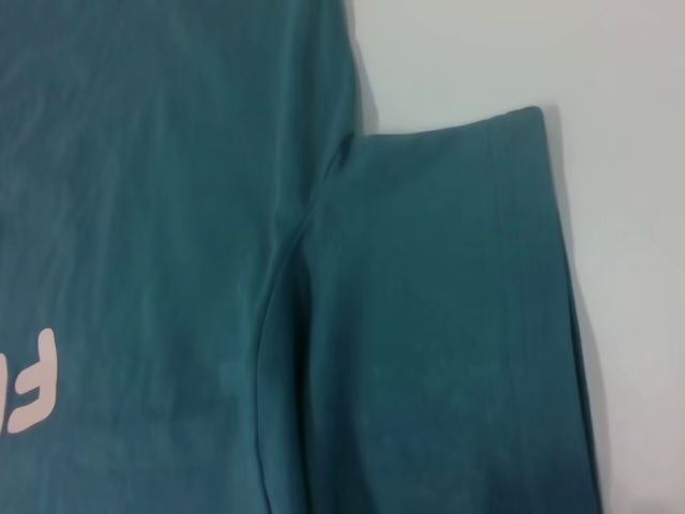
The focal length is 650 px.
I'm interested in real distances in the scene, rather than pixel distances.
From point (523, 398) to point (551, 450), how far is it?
18 millimetres

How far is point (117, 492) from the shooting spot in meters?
0.274

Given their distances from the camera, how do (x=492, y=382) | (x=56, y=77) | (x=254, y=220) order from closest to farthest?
(x=492, y=382) → (x=254, y=220) → (x=56, y=77)

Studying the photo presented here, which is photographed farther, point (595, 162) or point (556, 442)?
point (595, 162)

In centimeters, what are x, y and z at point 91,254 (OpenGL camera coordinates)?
(-13.2, 0.3, -33.5)

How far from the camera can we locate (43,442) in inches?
12.00

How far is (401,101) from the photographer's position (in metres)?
0.277

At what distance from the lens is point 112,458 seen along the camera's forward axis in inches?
11.09

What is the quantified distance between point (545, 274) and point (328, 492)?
107 mm

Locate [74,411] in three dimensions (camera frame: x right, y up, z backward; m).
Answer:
(-0.127, -0.070, -0.302)

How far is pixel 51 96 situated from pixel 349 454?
0.304 meters

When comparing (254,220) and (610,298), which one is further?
(254,220)

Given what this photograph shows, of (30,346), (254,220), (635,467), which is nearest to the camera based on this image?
(635,467)

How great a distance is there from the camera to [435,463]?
0.722ft

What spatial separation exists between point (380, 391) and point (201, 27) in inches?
9.15

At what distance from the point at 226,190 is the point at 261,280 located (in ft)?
0.181

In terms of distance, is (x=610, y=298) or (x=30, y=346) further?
(x=30, y=346)

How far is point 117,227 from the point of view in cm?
33.3

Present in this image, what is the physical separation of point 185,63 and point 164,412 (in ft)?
0.616

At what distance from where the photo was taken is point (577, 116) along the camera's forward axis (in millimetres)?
237

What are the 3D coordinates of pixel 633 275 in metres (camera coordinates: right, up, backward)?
(0.091, -0.005, -0.210)

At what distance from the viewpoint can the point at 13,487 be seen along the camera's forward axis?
0.304 m

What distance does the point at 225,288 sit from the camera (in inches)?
11.20
